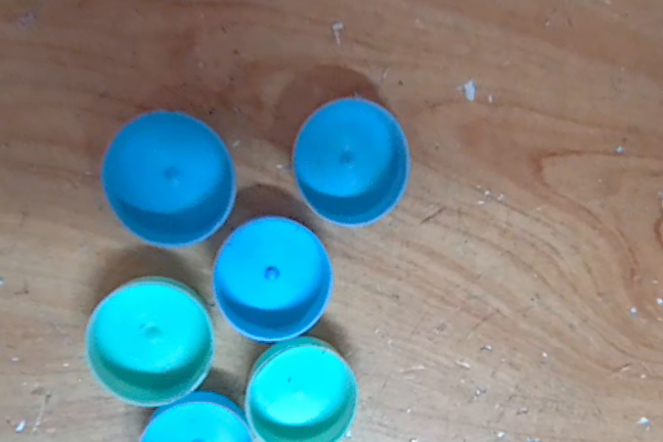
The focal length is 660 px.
To be centred horizontally in the shot, must the blue cap at 166,158 move to the right or to the left?
right
Is the blue cap at 166,158 slimmer than 0.012 meters?
nope
